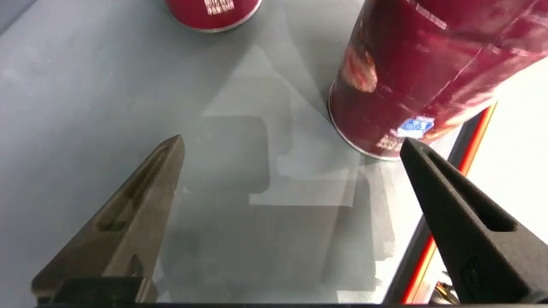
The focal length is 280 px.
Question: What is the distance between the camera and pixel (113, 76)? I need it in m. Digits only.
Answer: 0.186

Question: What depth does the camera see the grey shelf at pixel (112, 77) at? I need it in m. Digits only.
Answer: 0.186

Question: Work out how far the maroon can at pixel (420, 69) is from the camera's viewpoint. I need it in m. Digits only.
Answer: 0.089

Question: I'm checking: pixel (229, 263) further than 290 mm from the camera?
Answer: nope

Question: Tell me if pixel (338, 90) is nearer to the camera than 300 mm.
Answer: yep

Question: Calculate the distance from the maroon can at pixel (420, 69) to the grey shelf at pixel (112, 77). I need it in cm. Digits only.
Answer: 18.3

